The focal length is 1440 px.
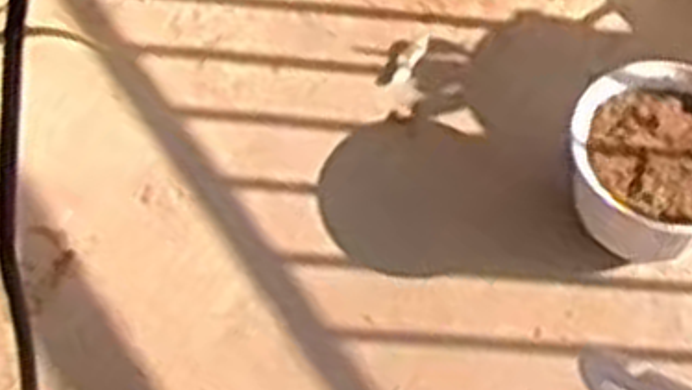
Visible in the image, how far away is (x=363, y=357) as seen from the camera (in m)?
1.820

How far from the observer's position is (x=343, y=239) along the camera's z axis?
6.242 feet

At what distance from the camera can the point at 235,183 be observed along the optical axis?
6.379 ft

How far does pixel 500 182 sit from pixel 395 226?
16.0 cm

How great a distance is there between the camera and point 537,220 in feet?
6.324

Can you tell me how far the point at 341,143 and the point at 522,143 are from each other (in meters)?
0.248

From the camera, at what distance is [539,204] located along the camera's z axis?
193.6 cm

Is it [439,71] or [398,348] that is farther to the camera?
[439,71]

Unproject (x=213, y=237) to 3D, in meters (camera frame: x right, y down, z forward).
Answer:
(-0.173, 0.056, 1.915)

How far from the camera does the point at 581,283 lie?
6.146ft

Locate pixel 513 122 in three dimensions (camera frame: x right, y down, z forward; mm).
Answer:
(231, -99, 1979)

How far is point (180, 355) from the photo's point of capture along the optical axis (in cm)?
183.6

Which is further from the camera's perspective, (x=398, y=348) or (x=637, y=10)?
(x=637, y=10)

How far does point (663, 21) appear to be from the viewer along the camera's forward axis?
6.843 ft

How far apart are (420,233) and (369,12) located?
0.360 meters

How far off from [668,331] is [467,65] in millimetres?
477

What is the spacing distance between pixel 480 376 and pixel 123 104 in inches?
24.41

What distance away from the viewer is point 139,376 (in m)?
1.820

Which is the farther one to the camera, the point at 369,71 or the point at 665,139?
the point at 369,71

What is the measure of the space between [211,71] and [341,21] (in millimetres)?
199

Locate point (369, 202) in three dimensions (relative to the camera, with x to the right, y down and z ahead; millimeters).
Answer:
(31, 10, 1926)
